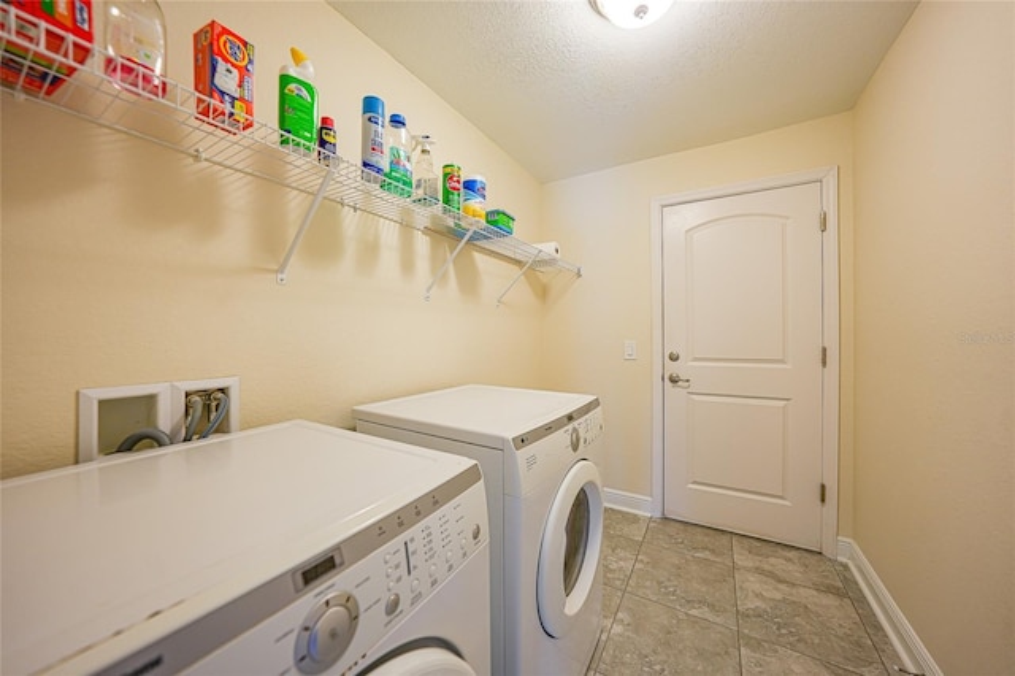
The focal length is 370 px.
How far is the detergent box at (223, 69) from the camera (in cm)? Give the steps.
Opposite edges: (222, 24), (222, 129)
True size: about 23.6 cm
Apparent size = 129 - 24 = 105 px
Depth = focal length * true size / apparent size = 370 * 23.6 / 105 = 83.2 cm
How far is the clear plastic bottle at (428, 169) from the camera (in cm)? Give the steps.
Opposite edges: (426, 134), (426, 204)
True size: about 26.8 cm
Apparent size = 204 - 134 = 70 px
Depth = focal length * true size / apparent size = 370 * 26.8 / 70 = 141.7 cm
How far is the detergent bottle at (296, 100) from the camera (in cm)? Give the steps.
Opposite edges: (298, 48), (298, 151)
True size: about 25.1 cm
Apparent size = 151 - 48 = 103 px
Depth = focal length * true size / apparent size = 370 * 25.1 / 103 = 90.2 cm
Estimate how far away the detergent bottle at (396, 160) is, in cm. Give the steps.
Opposite edges: (402, 114), (396, 195)
True size: about 25.4 cm
Apparent size = sqrt((402 - 396)^2 + (195 - 114)^2) = 81 px
Depth = focal length * true size / apparent size = 370 * 25.4 / 81 = 116.0 cm
